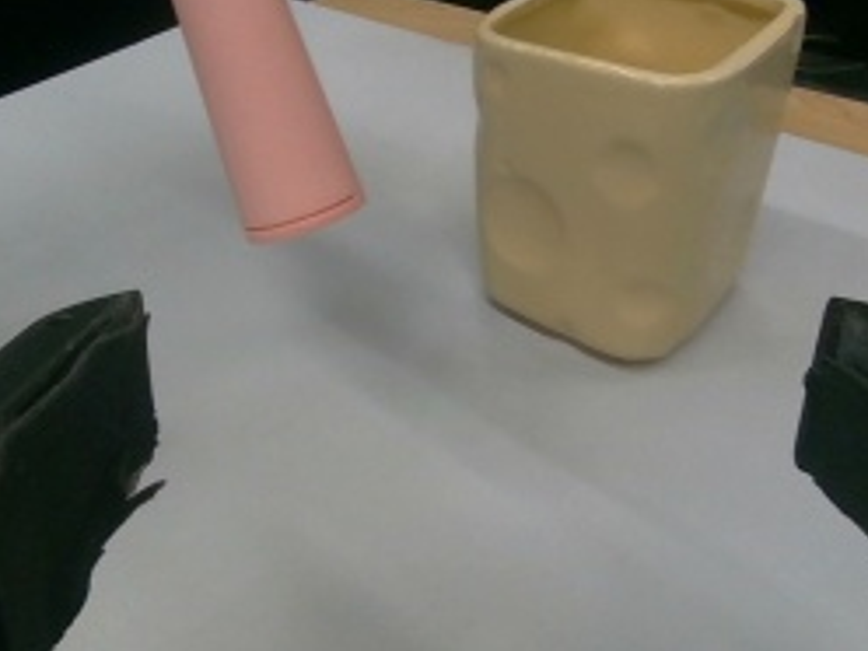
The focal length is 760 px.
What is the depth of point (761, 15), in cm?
24.2
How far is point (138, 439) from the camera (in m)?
0.087
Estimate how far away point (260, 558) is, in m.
0.227
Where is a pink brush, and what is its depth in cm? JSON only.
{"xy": [292, 180], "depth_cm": 17.0}
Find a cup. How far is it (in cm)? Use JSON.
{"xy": [642, 211], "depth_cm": 22.3}
